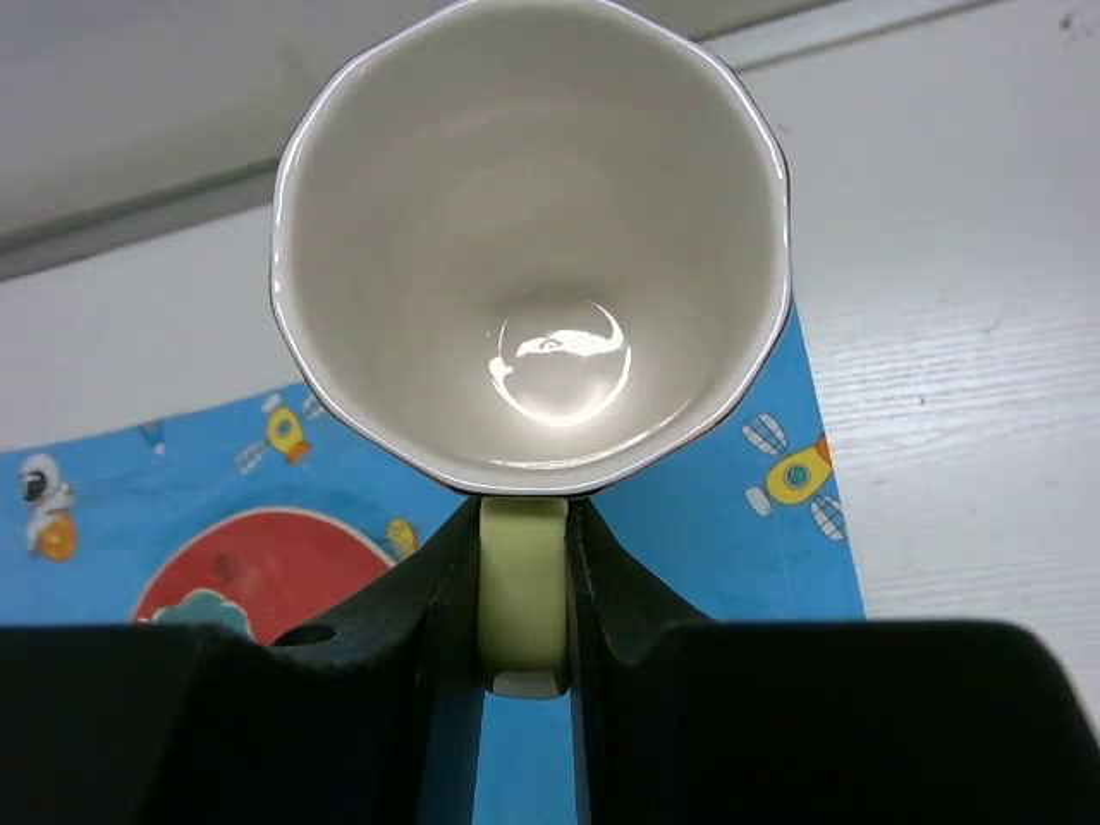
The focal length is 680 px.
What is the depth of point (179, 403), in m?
0.43
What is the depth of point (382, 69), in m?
0.11
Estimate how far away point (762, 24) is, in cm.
36.4
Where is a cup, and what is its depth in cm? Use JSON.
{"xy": [530, 241], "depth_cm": 14.4}
